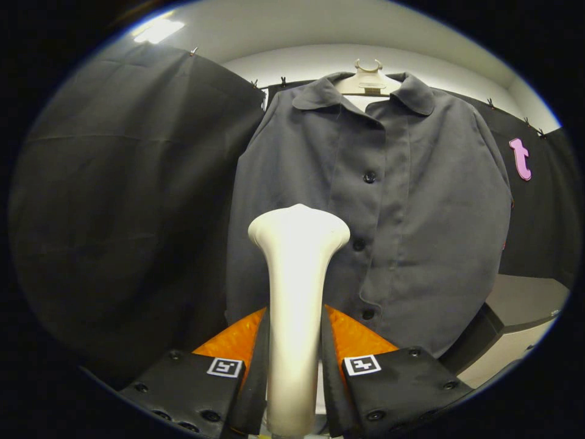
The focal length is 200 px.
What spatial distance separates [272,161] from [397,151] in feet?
0.593

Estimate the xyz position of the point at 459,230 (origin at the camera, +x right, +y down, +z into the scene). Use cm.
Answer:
(20.8, 1.3, 18.4)

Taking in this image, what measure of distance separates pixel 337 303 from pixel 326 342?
161 millimetres

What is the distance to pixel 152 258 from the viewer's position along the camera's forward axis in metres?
0.570

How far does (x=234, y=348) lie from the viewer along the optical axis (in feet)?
0.262

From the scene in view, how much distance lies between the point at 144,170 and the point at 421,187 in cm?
73.5

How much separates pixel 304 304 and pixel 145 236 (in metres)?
0.656

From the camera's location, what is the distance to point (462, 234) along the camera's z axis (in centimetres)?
18.1

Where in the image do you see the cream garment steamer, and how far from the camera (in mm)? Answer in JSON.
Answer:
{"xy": [297, 292], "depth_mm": 123}

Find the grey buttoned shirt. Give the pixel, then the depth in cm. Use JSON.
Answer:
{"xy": [388, 213], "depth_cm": 22.1}

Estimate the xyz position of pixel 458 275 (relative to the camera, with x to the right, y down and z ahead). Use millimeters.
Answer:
(211, 79, 178)

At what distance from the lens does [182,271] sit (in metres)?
0.704

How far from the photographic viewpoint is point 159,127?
52.8cm

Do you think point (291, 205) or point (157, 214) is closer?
point (291, 205)

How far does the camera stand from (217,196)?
2.755ft

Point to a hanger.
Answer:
[367,79]

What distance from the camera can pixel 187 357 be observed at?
0.058m

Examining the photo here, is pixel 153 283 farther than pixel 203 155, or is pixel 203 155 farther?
pixel 203 155

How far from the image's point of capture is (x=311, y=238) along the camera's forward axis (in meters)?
0.147

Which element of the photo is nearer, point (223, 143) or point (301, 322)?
point (301, 322)
